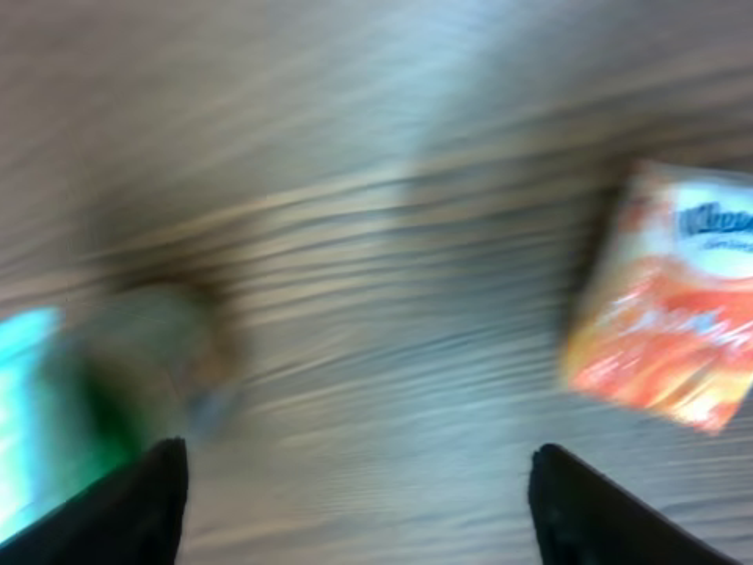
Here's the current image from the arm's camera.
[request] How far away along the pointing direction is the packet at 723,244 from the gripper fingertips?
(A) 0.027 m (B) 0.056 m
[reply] B
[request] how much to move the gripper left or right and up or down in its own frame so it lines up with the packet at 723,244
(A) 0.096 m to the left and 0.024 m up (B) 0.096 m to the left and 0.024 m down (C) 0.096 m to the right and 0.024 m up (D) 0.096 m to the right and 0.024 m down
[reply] C
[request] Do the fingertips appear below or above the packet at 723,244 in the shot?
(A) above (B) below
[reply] B
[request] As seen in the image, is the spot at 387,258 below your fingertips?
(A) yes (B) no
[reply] B
